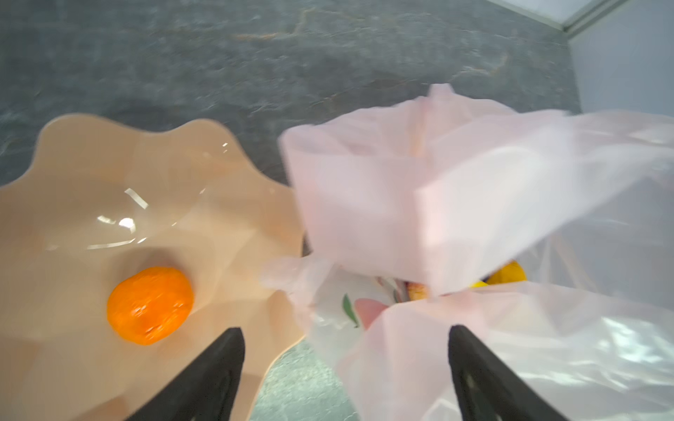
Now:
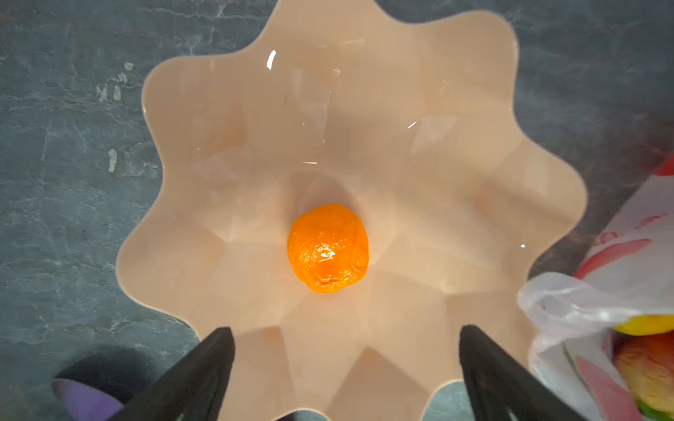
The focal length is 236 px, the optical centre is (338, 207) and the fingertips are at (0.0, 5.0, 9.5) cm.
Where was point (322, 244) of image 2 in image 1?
[134, 303]
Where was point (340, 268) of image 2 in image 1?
[158, 314]
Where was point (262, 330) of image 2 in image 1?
[103, 404]
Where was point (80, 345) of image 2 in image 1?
out of view
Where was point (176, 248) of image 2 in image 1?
out of view
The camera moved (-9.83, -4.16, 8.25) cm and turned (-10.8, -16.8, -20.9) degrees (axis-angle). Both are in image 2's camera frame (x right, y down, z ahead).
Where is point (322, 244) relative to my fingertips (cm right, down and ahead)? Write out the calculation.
In image 1: (134, 303)
Lens distortion: small
Corrected for the turn = (134, 303) rotated by (10.8, 16.8, 20.9) degrees = (227, 192)
Disparity in x = 227 − 322 = -95 px
Pixels from centre = 227 − 338 = -111 px
Depth = (focal length × move right − pixels from centre × move ahead) / disparity = (236 × (-9.83) − (-111) × 8.25) / (-95) = (-2319.88 − (-915.75)) / (-95) = -1404.13 / (-95) = 14.8 cm
Right of the camera = (x − centre x) × depth / focal length = (322 − 338) × 14.8 / 236 = -1.0 cm
Down from the camera = (y − centre y) × depth / focal length = (244 − 207) × 14.8 / 236 = 2.3 cm
From the fingertips = (right, down, depth) − fingertips = (-1.0, 2.3, 14.8) − (0.0, 5.0, 9.5) = (-1.0, -2.7, 5.3) cm
Would the fingertips close on that exact spot? no
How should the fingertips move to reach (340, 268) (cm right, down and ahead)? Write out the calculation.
In image 1: (158, 314)
Lens distortion: small
Corrected for the turn = (158, 314) rotated by (10.8, 16.8, 20.9) degrees = (240, 207)
Disparity in x = 240 − 340 = -100 px
Pixels from centre = 240 − 338 = -98 px
Depth = (focal length × move right − pixels from centre × move ahead) / disparity = (236 × (-9.83) − (-98) × 8.25) / (-100) = (-2319.88 − (-808.5)) / (-100) = -1511.38 / (-100) = 15.1 cm
Right of the camera ≈ 0.2 cm
Down from the camera ≈ 3.6 cm
From the fingertips = (right, down, depth) − fingertips = (0.2, 3.6, 15.1) − (0.0, 5.0, 9.5) = (0.2, -1.4, 5.6) cm
Would the fingertips close on that exact spot? no
